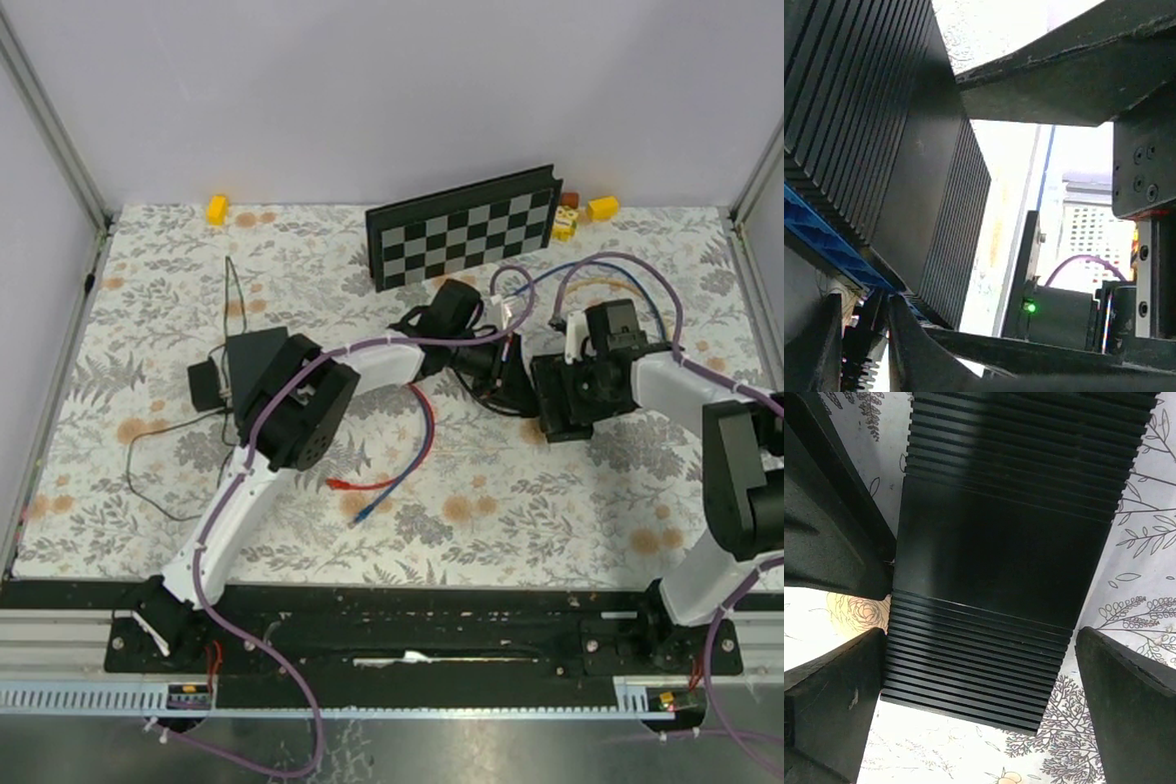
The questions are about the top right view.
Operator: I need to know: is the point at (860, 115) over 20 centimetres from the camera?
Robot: Nope
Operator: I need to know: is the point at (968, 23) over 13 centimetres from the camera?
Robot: Yep
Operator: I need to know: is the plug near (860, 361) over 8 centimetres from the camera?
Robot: Yep
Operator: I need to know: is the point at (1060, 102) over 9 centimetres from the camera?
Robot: Yep
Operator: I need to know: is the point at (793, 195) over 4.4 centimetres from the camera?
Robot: Yep
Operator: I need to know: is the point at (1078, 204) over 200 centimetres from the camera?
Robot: Nope
